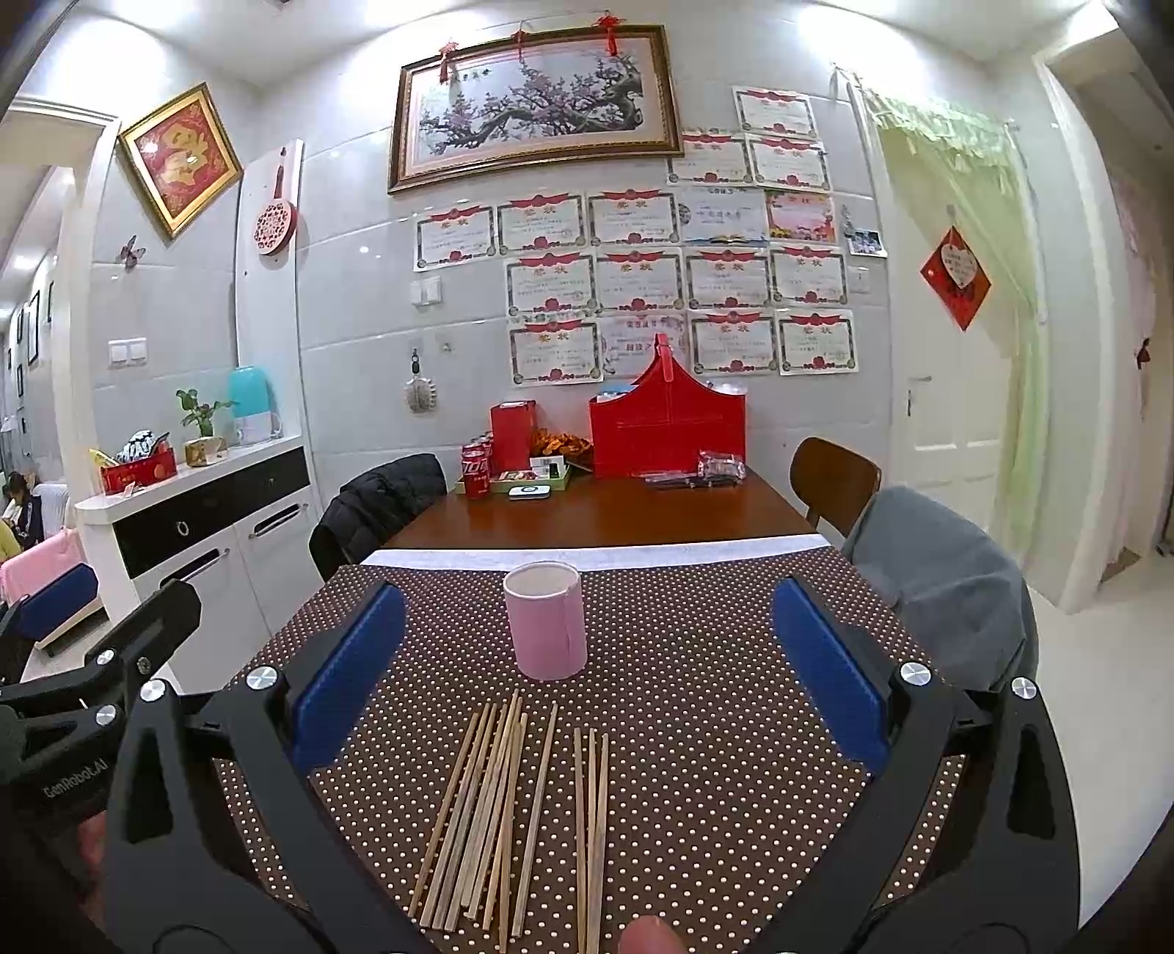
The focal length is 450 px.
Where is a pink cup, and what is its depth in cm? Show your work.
Location: (546, 619)
Opposite edges: (509, 624), (584, 617)
Size in the image = sqrt((584 - 509)^2 + (624 - 617)^2) = 75 px
Actual size ≈ 7.7 cm
Distance from the camera = focal length * actual size / size in the image = 450 * 7.7 / 75 = 46.2 cm
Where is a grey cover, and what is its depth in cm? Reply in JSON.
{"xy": [945, 580], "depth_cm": 47.0}
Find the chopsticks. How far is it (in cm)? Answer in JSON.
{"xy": [506, 807], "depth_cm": 27.1}
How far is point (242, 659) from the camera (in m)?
0.977
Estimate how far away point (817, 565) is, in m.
0.615
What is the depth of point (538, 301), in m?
1.308
